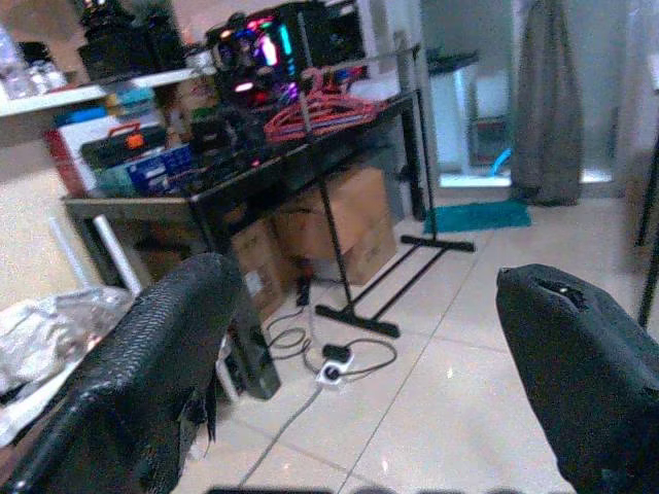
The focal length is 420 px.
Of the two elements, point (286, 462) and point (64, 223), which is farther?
point (64, 223)

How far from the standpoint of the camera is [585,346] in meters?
0.07

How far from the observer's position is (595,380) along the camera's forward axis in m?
0.07

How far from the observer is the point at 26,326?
3.775 ft

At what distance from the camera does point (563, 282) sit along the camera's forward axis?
82 mm

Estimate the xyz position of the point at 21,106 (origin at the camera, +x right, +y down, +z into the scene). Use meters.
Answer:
(-0.854, -0.385, 1.143)

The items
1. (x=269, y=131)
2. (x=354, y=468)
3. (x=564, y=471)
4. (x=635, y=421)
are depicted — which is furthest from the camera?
(x=269, y=131)

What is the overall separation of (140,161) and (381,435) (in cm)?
105.8

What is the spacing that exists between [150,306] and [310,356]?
138.7 centimetres

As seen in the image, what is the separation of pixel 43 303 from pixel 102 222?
278mm

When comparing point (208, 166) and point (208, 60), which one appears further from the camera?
point (208, 60)

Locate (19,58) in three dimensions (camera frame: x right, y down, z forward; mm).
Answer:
(-923, -556, 1230)

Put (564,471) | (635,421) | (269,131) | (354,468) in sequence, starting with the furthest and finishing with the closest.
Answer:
(269,131)
(354,468)
(564,471)
(635,421)

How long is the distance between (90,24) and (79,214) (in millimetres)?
621

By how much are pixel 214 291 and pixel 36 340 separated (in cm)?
135.4

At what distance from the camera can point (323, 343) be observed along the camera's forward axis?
1462 millimetres

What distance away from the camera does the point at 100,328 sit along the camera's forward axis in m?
1.07

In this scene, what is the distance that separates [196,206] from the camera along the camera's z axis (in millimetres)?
1025

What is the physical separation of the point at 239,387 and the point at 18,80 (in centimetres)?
112.0

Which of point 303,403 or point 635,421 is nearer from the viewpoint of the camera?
point 635,421

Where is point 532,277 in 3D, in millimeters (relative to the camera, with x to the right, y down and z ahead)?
(42, 6, 88)

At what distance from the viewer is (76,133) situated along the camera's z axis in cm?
127.1

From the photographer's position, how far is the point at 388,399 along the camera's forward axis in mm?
1191
